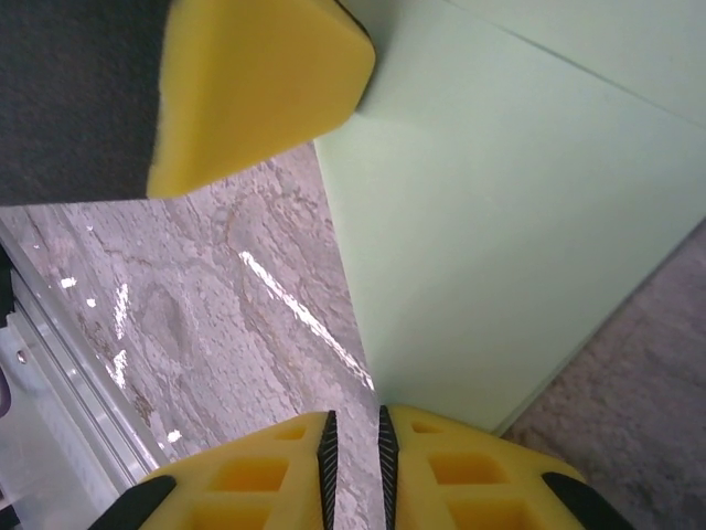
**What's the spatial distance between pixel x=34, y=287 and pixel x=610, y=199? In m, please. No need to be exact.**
0.30

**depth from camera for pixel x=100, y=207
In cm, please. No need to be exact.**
17

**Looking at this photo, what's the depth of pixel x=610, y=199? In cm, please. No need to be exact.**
6

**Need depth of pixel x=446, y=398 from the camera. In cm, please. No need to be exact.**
9

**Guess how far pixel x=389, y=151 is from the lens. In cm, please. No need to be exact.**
8

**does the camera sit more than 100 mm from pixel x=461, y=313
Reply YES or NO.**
NO

